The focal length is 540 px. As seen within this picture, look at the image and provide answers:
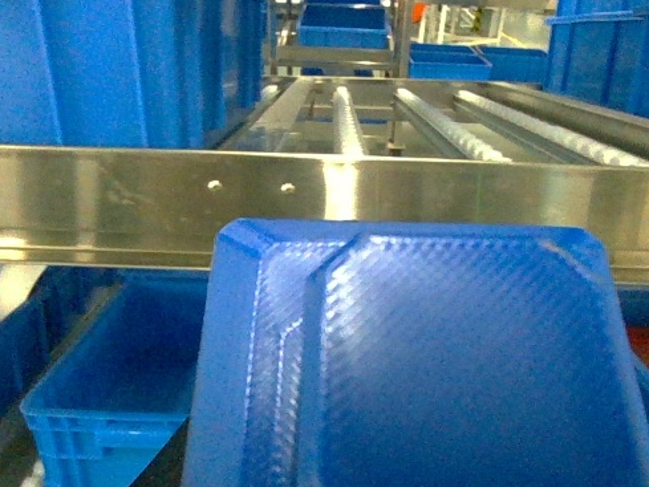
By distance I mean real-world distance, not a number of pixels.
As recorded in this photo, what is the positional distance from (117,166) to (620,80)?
85.9 cm

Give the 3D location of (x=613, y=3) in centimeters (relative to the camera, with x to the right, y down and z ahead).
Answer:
(50.4, -41.9, 93.0)

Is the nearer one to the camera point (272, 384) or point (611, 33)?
point (272, 384)

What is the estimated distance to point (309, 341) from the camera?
6.4 centimetres

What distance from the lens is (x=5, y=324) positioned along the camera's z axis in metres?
0.90

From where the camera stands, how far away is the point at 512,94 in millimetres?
1103

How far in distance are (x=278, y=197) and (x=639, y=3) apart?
803 mm

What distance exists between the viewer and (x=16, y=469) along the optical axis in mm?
796

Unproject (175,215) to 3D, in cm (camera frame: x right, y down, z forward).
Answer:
(-10.5, -1.9, 38.2)

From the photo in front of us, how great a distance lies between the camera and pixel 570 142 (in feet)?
2.24

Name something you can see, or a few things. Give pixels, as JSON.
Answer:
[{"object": "blue square tub", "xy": [457, 404]}]

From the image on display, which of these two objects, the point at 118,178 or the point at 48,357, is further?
the point at 48,357

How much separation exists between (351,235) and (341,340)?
14mm

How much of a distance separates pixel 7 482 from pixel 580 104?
104.7cm

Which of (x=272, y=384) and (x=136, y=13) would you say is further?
(x=136, y=13)

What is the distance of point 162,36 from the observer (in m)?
0.38

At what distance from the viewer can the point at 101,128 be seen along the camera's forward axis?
400mm

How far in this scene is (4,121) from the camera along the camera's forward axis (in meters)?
0.39
